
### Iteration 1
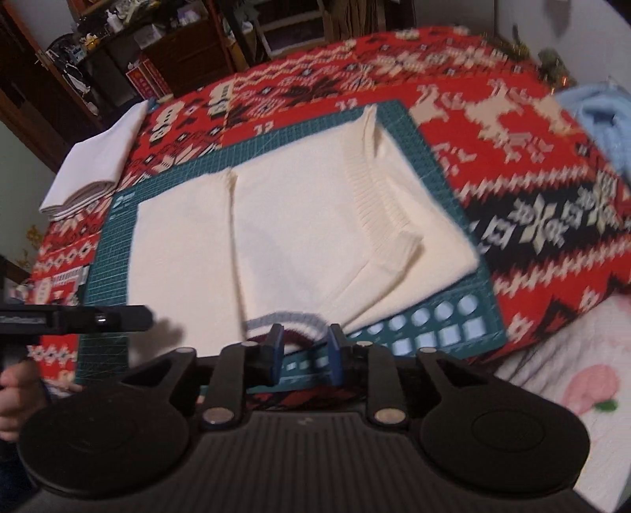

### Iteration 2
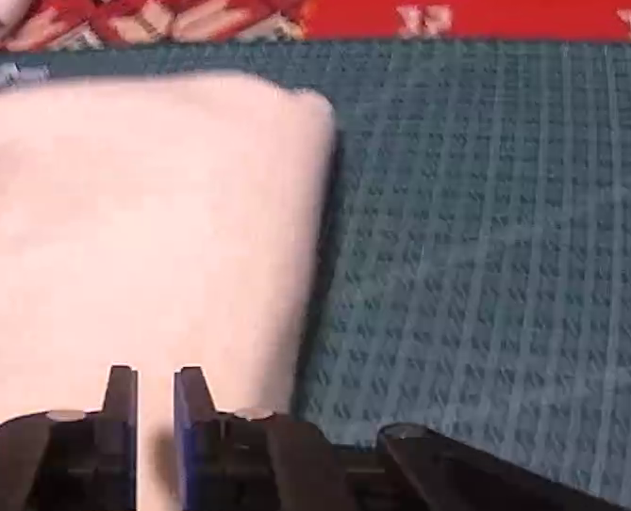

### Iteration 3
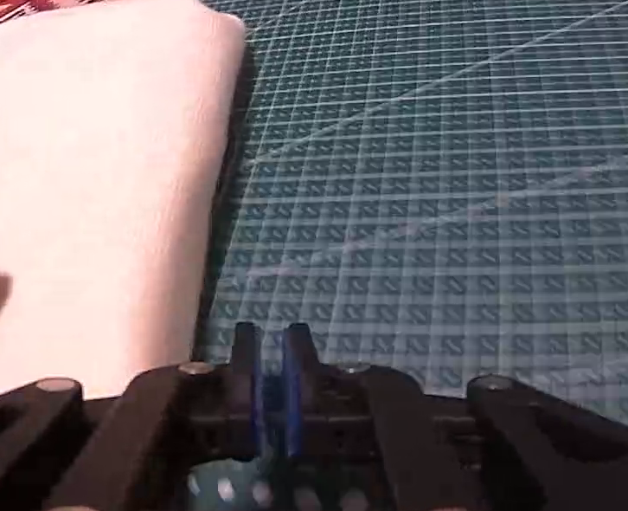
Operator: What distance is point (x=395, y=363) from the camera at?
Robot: 18.2 cm
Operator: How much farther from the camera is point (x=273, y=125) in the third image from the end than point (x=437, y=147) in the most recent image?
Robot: 13.2 cm
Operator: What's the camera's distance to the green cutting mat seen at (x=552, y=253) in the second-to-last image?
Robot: 24.3 cm
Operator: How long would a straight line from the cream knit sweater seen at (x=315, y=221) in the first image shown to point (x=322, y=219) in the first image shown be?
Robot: 0.6 cm
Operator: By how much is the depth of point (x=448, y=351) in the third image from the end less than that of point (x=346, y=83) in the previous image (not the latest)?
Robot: 13.6 cm
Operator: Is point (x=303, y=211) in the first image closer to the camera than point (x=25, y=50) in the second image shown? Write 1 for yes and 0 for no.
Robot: 1
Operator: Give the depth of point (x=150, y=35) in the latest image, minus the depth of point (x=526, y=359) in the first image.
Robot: 7.7 cm
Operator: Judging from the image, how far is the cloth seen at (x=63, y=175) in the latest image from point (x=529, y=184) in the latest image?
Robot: 15.5 cm
